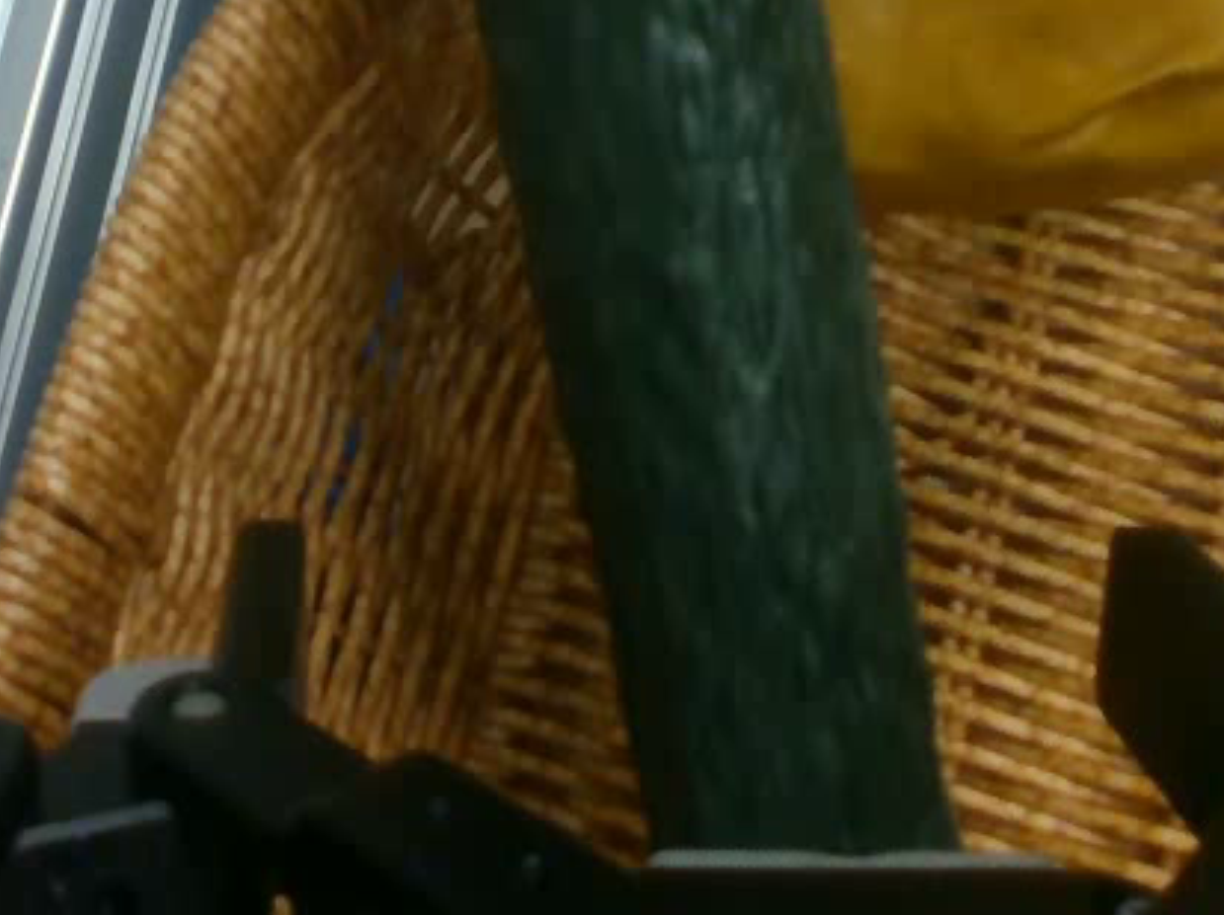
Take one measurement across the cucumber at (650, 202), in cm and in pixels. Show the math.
Real span: about 3.5 cm
Opposite edges: (524, 220), (849, 174)
Span in pixels = sqrt((849 - 524)^2 + (220 - 174)^2) = 328 px
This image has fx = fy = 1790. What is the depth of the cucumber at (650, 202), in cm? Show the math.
Depth = focal length * real span / span in pixels = 1790 * 3.5 / 328 = 19.1 cm
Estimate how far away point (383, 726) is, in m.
0.244
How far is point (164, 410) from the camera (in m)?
0.221
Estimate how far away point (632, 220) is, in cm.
18.6
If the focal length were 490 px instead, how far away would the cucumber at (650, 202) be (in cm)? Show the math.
Depth = focal length * real span / span in pixels = 490 * 3.5 / 328 = 5.2 cm
